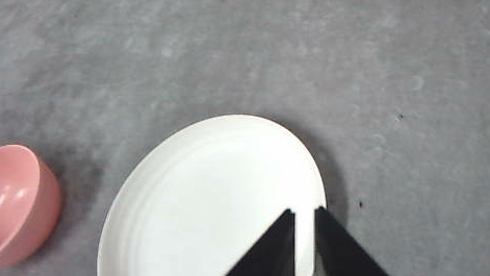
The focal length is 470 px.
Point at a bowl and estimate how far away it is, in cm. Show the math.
Position in the image: (3, 204)
Endpoints: (11, 145), (11, 265)
Span in the image = 265 - 145 = 120 px
Real span ≈ 11.8 cm
Distance = focal length * real span / span in the image = 470 * 11.8 / 120 = 46.2 cm
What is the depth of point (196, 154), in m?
0.437
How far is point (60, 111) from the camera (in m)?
0.552
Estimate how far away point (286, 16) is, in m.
0.508
